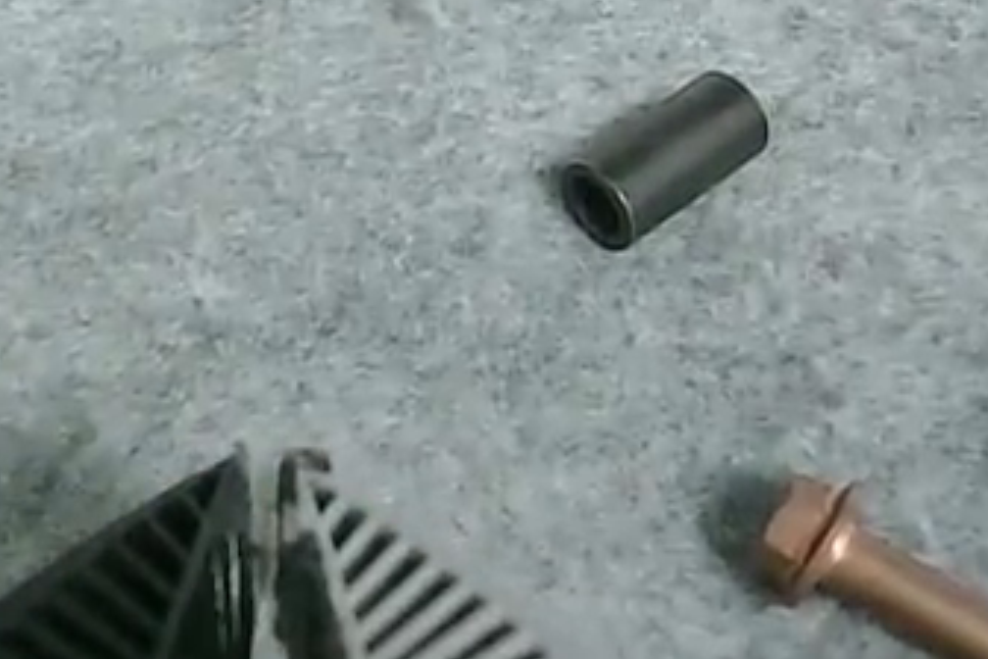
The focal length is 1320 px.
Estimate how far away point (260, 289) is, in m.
0.24
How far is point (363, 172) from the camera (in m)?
0.25
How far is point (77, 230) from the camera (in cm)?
24.9
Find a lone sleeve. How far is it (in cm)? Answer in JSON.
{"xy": [660, 157], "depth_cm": 22.9}
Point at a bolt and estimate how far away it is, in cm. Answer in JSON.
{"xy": [980, 642], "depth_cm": 18.0}
